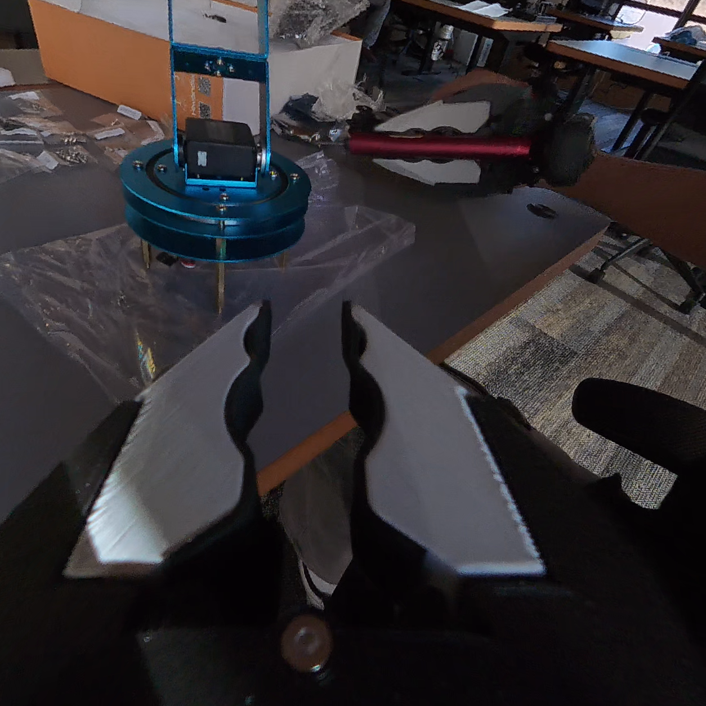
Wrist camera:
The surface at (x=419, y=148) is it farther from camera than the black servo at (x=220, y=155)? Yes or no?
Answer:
yes
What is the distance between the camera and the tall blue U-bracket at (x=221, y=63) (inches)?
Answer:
approx. 10.2 inches
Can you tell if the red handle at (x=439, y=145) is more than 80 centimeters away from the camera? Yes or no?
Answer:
no
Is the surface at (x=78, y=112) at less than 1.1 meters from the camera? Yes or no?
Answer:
yes
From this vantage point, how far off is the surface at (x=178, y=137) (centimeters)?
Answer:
approx. 26.3 centimeters
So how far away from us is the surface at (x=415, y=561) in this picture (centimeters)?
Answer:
approx. 6.9 centimeters
